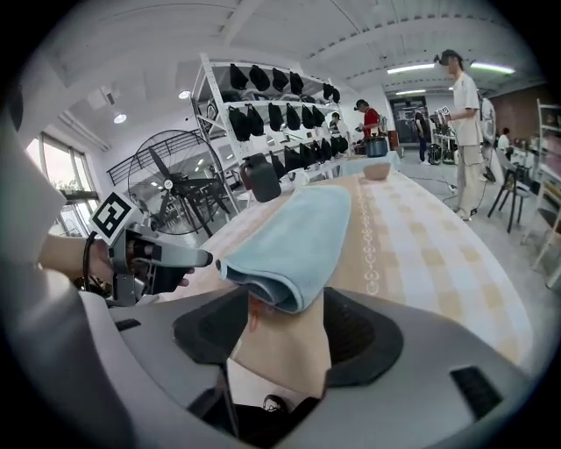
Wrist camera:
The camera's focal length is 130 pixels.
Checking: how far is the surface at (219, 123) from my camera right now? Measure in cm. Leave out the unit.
88.6
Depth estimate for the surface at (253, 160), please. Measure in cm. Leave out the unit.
54.3
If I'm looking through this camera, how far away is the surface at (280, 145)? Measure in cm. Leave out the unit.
111.1
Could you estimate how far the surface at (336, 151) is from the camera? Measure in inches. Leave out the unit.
65.5
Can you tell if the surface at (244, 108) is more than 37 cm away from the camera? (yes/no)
yes
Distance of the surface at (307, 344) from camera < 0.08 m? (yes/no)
no
